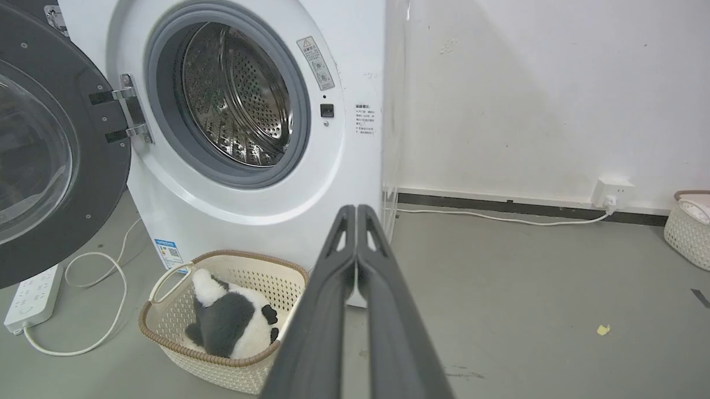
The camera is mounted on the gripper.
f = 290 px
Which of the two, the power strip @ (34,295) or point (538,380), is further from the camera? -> The power strip @ (34,295).
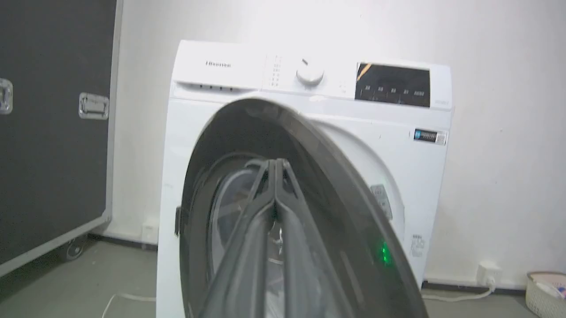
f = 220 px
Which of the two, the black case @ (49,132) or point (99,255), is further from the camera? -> Point (99,255).
